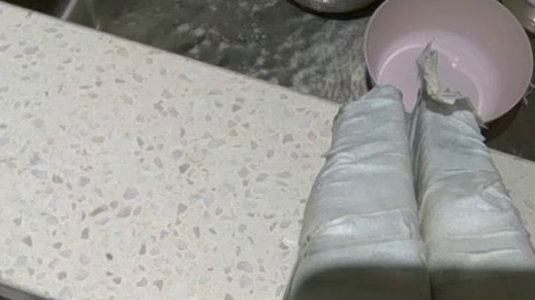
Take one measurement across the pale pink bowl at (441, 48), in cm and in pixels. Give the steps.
True size ≈ 12.7 cm
Opposite edges: (364, 37), (532, 62)
Size in the image = √((532 − 364)² + (62 − 37)²) = 170 px
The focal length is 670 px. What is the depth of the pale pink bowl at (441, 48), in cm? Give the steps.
Depth = focal length × true size / size in the image = 670 × 12.7 / 170 = 50.1 cm
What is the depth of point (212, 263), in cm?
20.9
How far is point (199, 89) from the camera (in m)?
0.234
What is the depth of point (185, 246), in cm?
21.1
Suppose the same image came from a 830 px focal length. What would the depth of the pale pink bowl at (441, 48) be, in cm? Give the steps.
Depth = focal length × true size / size in the image = 830 × 12.7 / 170 = 62.0 cm
